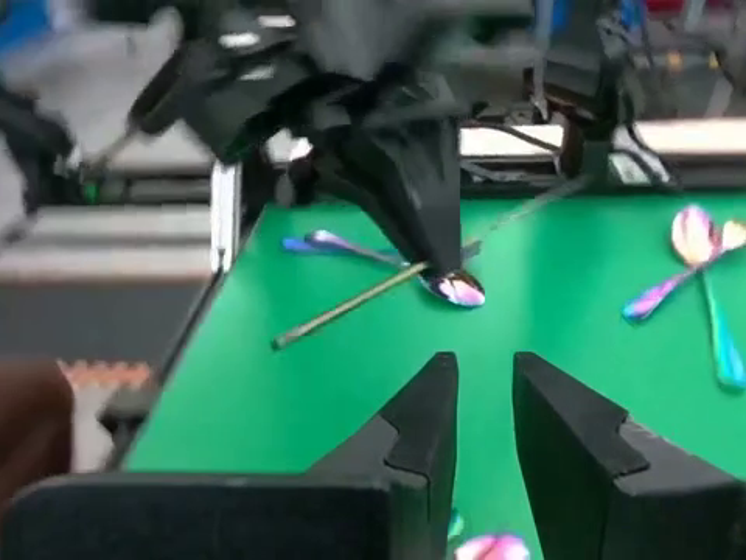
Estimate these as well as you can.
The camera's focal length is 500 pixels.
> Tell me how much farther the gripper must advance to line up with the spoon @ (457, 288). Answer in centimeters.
~30.3 centimeters
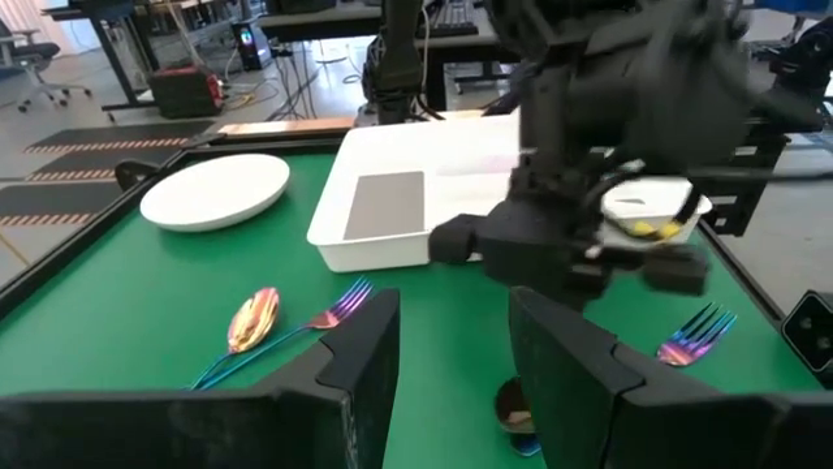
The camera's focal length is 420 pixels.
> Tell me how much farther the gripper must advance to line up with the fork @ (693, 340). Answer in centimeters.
~19.3 centimeters
